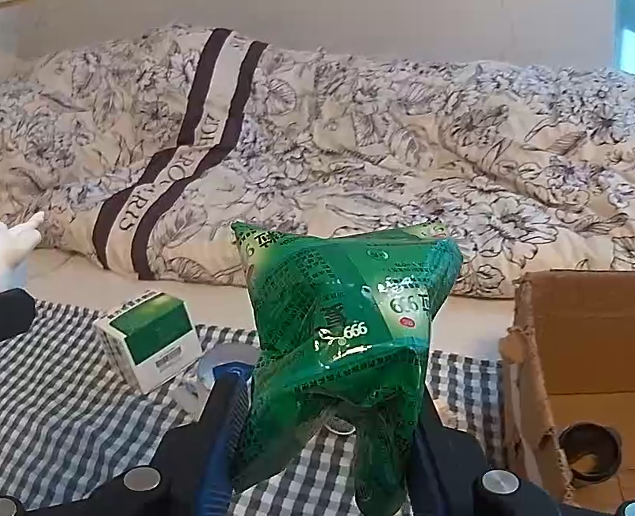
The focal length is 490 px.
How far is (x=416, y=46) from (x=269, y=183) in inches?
25.98

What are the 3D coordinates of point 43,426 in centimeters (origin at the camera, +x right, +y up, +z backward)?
(-29.0, -17.7, -43.9)

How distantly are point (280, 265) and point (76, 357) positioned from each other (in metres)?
0.555

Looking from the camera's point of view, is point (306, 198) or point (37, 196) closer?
point (306, 198)

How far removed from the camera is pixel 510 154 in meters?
0.728

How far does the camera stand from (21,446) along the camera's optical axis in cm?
41.4

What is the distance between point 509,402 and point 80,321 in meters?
0.547

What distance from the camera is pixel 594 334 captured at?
39.6 cm

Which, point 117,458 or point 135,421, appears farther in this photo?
point 135,421

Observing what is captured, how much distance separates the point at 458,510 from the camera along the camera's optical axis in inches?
2.73

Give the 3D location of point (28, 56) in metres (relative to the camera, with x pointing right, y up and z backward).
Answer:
(-1.082, 0.754, -1.488)

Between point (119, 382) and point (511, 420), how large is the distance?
0.416m

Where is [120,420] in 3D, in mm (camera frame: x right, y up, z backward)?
(-203, -166, -454)

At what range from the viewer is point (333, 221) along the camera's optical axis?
67.5cm

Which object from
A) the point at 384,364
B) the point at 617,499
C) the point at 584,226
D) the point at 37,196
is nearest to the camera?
the point at 384,364

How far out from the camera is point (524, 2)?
1.073m

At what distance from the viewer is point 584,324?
0.394 meters

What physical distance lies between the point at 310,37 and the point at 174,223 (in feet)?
2.566

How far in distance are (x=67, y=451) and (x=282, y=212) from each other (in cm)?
45.4

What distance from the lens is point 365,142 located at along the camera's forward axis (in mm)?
871

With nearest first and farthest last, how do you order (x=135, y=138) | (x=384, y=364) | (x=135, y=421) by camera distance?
(x=384, y=364)
(x=135, y=421)
(x=135, y=138)

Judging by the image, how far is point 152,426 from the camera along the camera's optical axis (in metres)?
0.455

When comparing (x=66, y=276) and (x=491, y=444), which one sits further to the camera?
(x=66, y=276)
